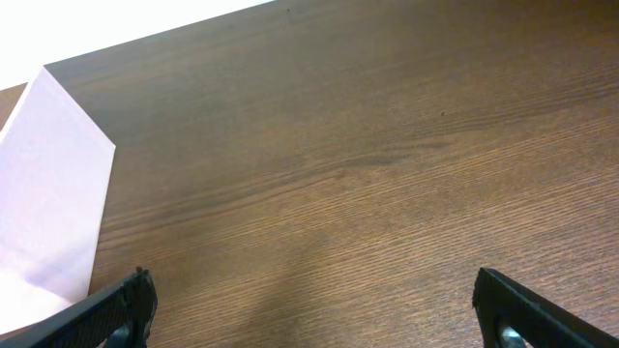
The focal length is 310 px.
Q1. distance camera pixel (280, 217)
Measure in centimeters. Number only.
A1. 25.7

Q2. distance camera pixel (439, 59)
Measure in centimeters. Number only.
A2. 36.5

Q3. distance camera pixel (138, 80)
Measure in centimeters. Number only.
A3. 44.2

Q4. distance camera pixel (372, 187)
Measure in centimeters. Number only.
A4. 26.4

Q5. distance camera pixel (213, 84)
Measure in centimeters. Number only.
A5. 40.4

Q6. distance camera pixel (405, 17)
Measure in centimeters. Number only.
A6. 44.1

